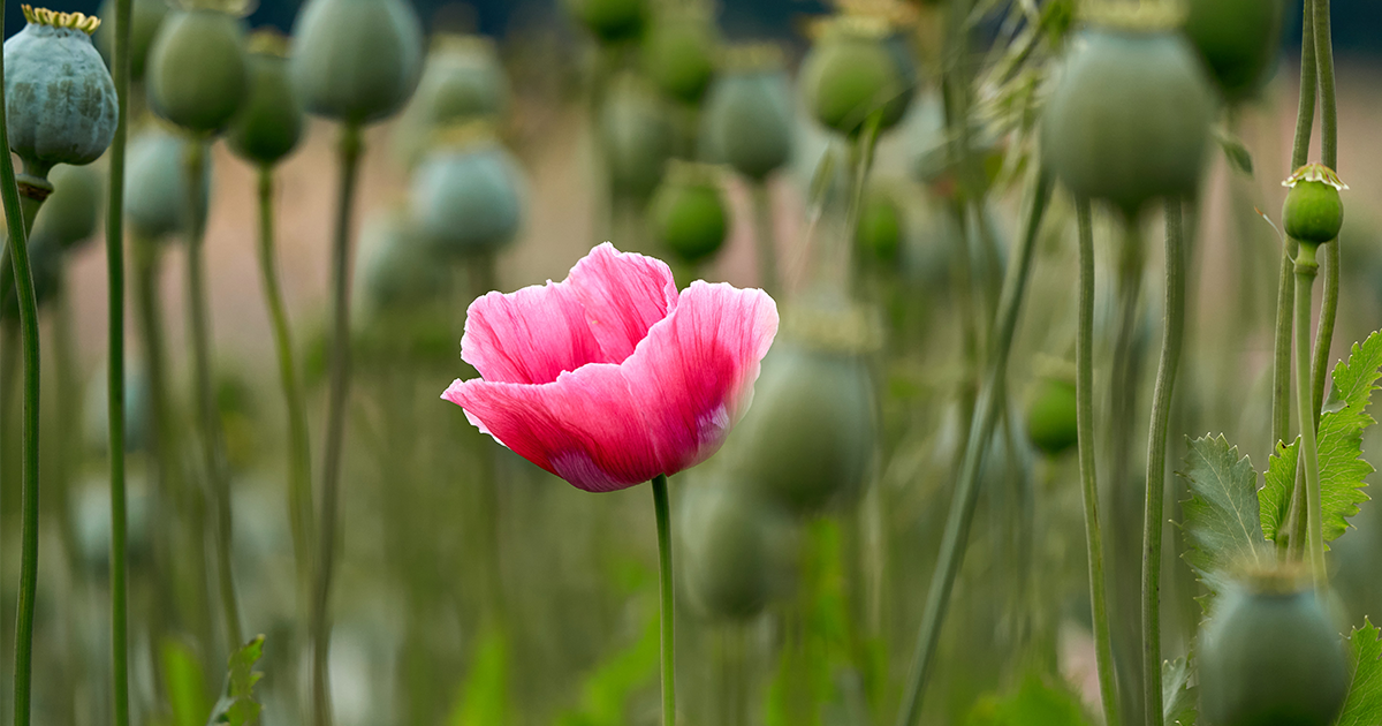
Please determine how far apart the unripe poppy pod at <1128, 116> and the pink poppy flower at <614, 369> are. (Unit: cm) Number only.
12.8

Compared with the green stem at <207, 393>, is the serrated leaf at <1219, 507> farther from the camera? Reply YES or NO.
NO

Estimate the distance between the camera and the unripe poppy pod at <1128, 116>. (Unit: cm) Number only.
42.1

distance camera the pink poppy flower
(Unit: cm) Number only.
43.4

